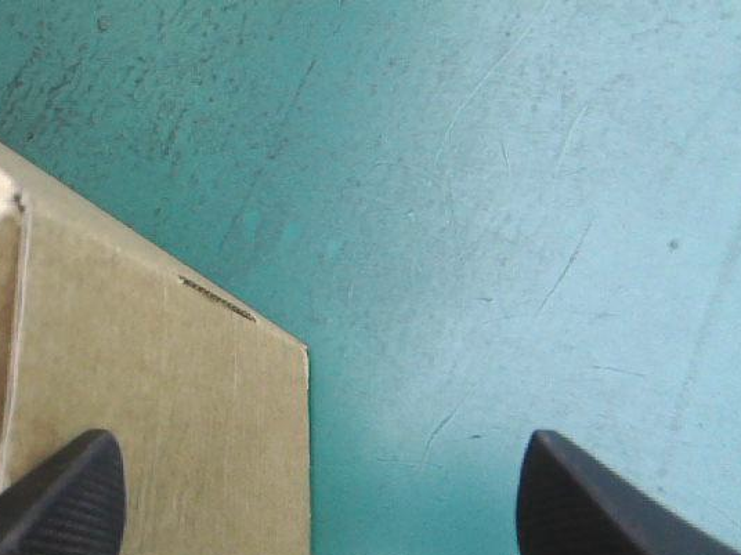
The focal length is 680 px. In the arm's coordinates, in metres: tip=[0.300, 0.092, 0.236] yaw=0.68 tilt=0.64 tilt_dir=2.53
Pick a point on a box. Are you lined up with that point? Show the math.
Box: at (29, 323)
Spot straight below the gripper: (388, 478)
Gap right in the picture ≈ -0.045 m
Gap up in the picture ≈ 0.024 m
Picture right, in the arm's axes = (cos(yaw), sin(yaw)) = (cos(0.68), sin(0.68)) = (0.778, 0.629)
Picture up, in the arm's axes = (-sin(yaw), cos(yaw)) = (-0.629, 0.778)
Move = gap right × picture right + gap up × picture up = -0.045 × (0.778, 0.629) + 0.024 × (-0.629, 0.778) = (-0.050, -0.010) m
Goal = tip + move = (0.300, 0.092) + (-0.050, -0.010) = (0.250, 0.082) m
Distance to move = √((-0.050)² + (-0.010)²) = 0.051 m
Lined up (within 0.02 m)? 0.051 ≥ 0.02, so no
